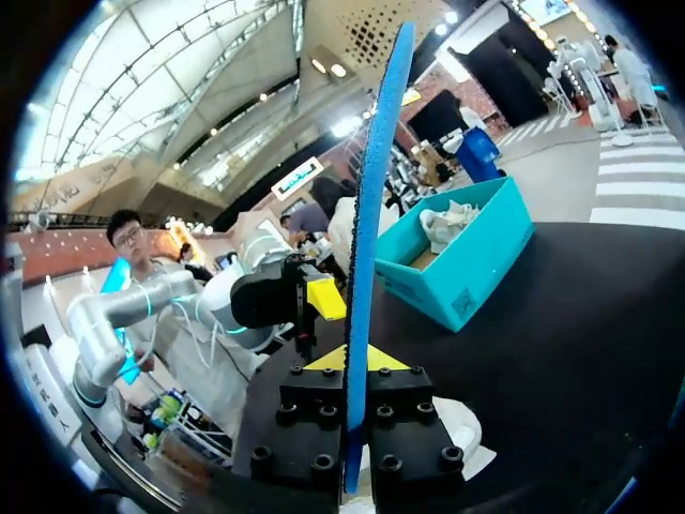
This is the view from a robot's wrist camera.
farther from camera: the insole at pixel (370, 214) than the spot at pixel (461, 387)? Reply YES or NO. NO
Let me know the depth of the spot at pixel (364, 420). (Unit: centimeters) 6.9cm
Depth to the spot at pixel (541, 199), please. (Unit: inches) 63.9in
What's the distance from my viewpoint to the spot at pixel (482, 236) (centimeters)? 34.3cm
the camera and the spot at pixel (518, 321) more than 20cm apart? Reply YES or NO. YES
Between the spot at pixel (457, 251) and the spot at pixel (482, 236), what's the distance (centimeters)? 6.3cm
